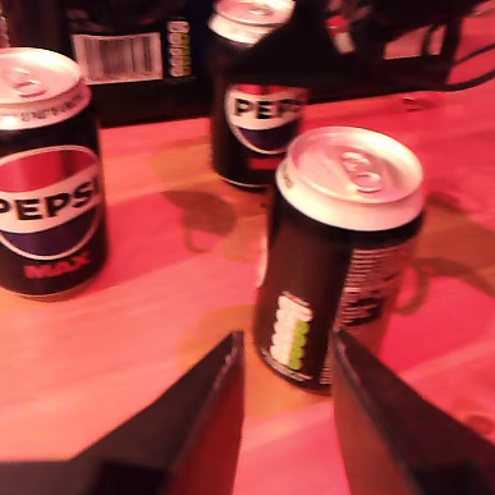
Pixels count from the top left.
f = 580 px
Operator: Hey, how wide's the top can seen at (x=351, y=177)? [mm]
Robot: 57 millimetres
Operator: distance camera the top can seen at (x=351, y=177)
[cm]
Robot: 22.4 centimetres
